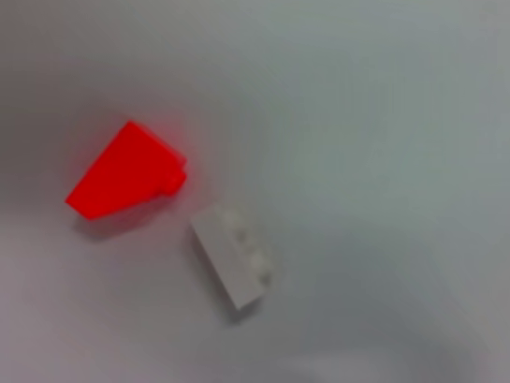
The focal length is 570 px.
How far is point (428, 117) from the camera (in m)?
0.184
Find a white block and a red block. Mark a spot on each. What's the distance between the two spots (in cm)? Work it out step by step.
White block: pixel (235, 257), depth ≈ 17.3 cm
Red block: pixel (126, 170), depth ≈ 17.3 cm
Gap in the image plane ≈ 4.2 cm
Depth gap = 17.3 - 17.3 = 0.0 cm
Distance = √(gap in the image plane² + depth gap²) = √(4.2² + 0.0²) = 4.2 cm
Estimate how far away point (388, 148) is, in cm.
18.5
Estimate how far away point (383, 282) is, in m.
0.185
